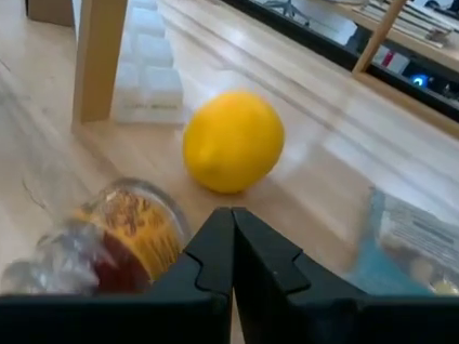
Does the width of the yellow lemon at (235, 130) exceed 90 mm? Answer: No
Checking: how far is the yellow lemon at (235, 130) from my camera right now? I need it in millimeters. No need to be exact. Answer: Approximately 174 mm.
